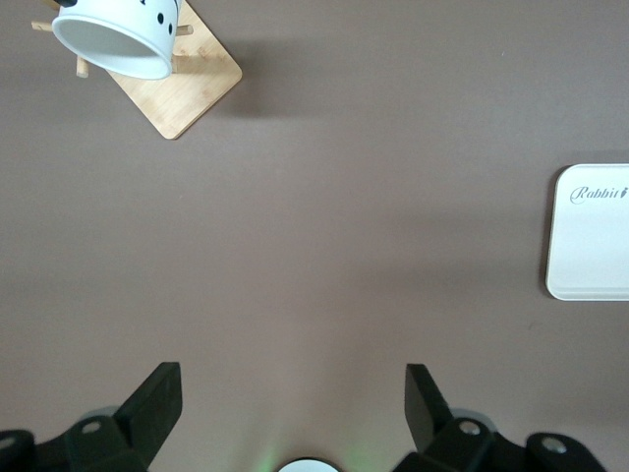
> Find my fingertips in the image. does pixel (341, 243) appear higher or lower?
higher
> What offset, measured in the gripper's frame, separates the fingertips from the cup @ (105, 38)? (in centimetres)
left: 18.6, up: 23.1 and forward: 20.5
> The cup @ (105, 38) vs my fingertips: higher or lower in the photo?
higher
